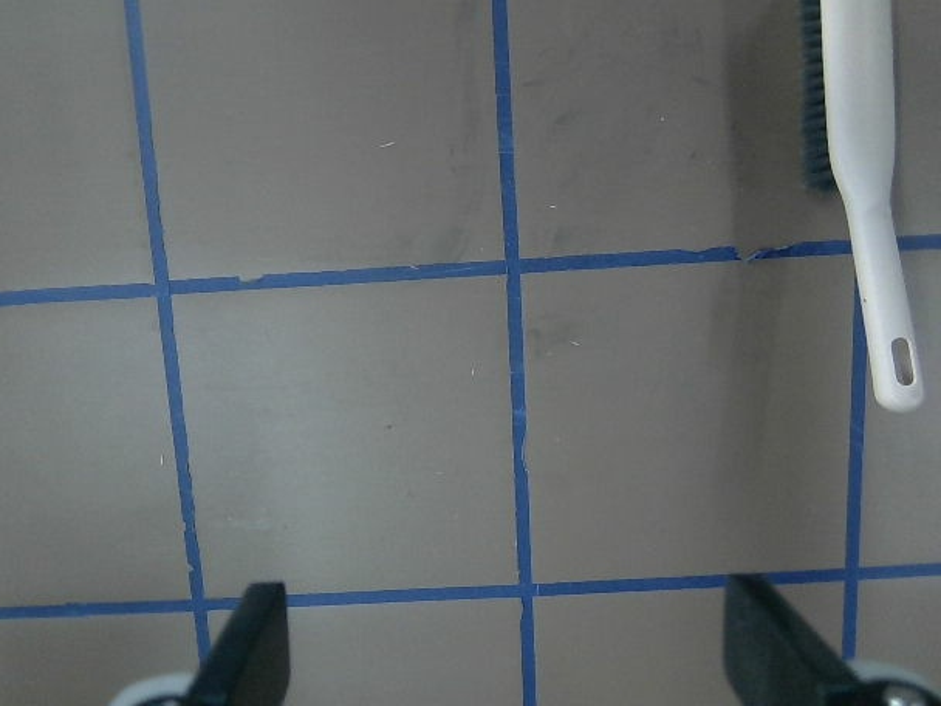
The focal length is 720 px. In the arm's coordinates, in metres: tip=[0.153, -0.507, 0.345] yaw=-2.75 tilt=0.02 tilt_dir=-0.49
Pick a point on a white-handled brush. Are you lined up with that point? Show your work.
White-handled brush: pixel (850, 110)
Going straight down, the gripper lands at: (477, 376)
Offset right in the image ≈ 0.222 m
Offset up in the image ≈ 0.163 m
Image right, in the arm's axes = (cos(yaw), sin(yaw)) = (cos(-2.75), sin(-2.75)) = (-0.924, -0.382)
Image up, in the arm's axes = (-sin(yaw), cos(yaw)) = (0.382, -0.924)
Move = offset right * image right + offset up * image up = 0.222 * (-0.924, -0.382) + 0.163 * (0.382, -0.924) = (-0.143, -0.235) m
New position = tip + move = (0.153, -0.507) + (-0.143, -0.235) = (0.010, -0.742) m
Distance to move = sqrt((-0.143)^2 + (-0.235)^2) = 0.275 m
Lined up (within 0.02 m)? 0.275 >= 0.02, so no
